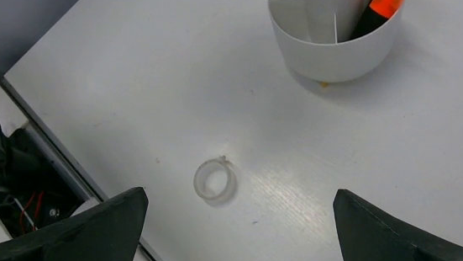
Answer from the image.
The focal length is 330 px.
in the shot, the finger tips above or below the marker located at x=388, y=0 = Below.
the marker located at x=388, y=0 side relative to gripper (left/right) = Right.
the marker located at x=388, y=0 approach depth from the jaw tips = 24 centimetres.
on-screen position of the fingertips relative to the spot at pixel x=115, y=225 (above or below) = Above.
